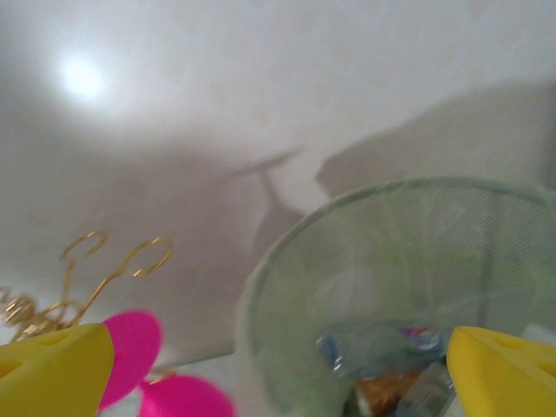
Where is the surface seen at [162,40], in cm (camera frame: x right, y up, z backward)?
(-10.2, 15.2, -30.1)

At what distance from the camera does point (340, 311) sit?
39.2 centimetres

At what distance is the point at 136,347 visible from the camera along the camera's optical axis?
9.23 inches

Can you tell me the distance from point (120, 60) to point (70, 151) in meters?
0.115

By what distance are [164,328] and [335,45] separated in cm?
47.1

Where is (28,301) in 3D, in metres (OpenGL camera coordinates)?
(-0.210, -0.076, -0.285)

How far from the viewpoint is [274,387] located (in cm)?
21.0

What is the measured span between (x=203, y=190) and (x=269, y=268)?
0.479ft

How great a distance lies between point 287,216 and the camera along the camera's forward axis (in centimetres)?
43.2

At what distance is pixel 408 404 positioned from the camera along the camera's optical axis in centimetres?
35.8

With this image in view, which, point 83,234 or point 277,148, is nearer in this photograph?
point 277,148

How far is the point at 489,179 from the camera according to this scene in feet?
0.976

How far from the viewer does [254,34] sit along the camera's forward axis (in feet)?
1.006

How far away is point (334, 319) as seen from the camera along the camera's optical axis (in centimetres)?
38.7

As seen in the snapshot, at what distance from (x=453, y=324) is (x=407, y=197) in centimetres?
19.1

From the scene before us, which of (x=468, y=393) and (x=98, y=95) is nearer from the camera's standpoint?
(x=468, y=393)

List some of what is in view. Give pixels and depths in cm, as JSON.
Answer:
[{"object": "bin", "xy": [382, 353], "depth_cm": 39.7}]
